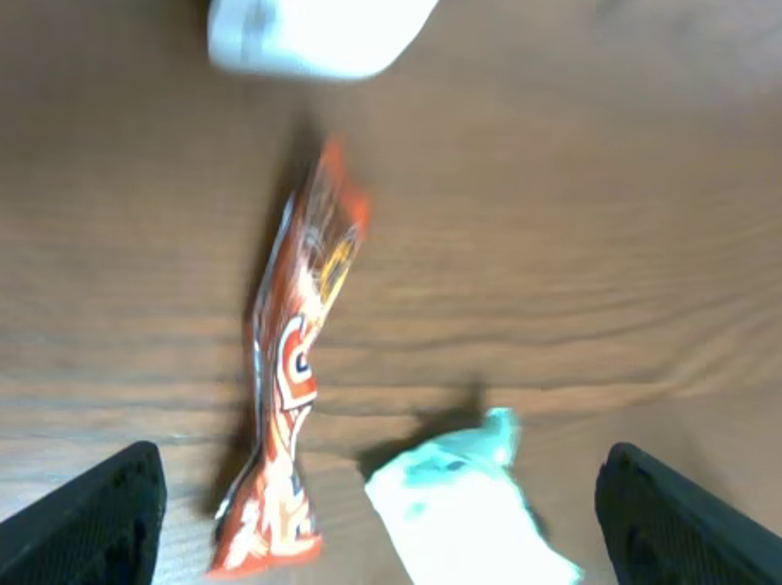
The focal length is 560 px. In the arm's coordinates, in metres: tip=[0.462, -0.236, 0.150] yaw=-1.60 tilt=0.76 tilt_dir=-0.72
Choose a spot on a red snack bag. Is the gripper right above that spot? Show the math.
Red snack bag: at (266, 535)
Where the gripper would land: (178, 391)
Offset right in the picture: about 0.032 m
Offset up in the picture: about -0.055 m
Picture right, in the arm's axes = (cos(yaw), sin(yaw)) = (cos(-1.60), sin(-1.60)) = (-0.029, -1.000)
Picture up, in the arm's axes = (-sin(yaw), cos(yaw)) = (1.000, -0.029)
Move = offset right * picture right + offset up * picture up = 0.032 * (-0.029, -1.000) + (-0.055) * (1.000, -0.029) = (-0.056, -0.030) m
Target = tip + move = (0.462, -0.236) + (-0.056, -0.030) = (0.406, -0.266) m
Distance to move = sqrt((-0.056)^2 + (-0.030)^2) = 0.064 m
Lined up (within 0.02 m)? 0.064 >= 0.02, so no
